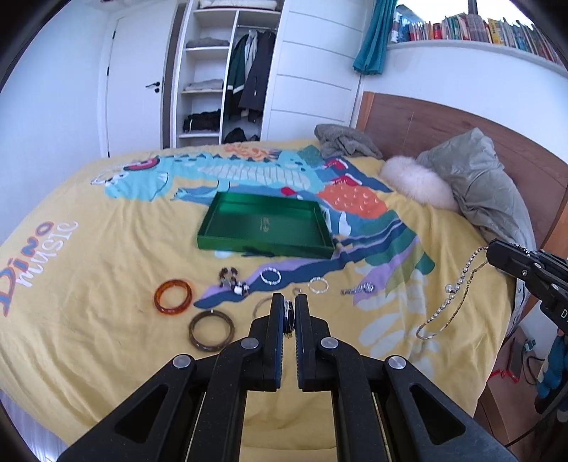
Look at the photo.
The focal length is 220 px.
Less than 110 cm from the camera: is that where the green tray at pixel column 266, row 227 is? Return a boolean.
true
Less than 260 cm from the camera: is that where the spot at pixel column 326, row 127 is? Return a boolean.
true
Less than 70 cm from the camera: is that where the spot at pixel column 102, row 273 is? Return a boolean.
true
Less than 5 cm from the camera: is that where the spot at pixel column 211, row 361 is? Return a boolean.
false
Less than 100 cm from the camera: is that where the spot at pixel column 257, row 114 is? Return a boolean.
false
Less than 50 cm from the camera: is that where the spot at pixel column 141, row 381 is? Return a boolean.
true
